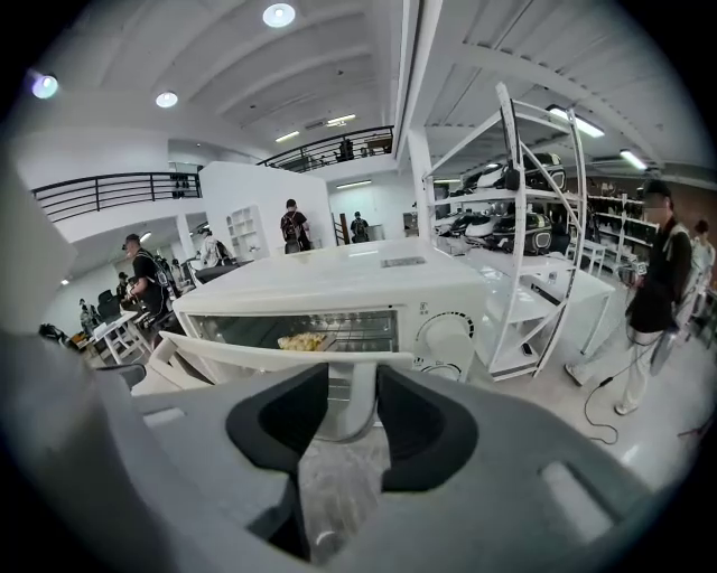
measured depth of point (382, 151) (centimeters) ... 409.9
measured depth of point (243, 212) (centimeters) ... 365.7
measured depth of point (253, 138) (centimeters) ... 446.1
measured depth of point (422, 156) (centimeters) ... 209.4
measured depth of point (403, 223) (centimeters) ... 485.4
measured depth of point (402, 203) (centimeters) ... 464.7
